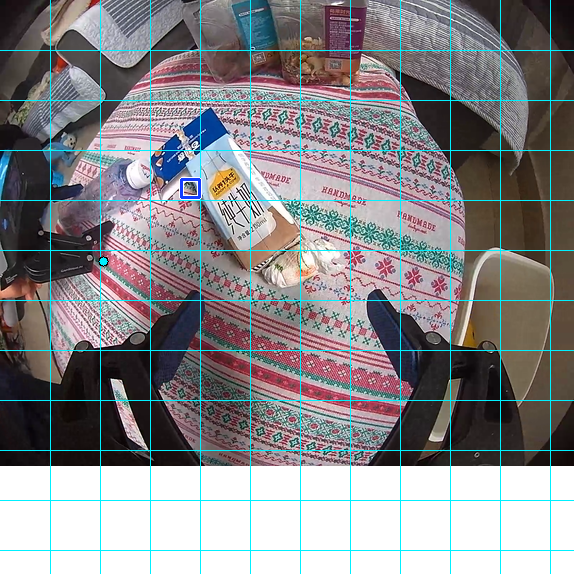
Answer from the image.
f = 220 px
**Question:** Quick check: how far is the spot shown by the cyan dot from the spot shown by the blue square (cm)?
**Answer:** 15.7 centimeters.

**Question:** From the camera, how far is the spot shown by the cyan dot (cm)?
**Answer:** 21.0 centimeters.

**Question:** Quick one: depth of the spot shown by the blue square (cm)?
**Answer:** 21.3 centimeters.

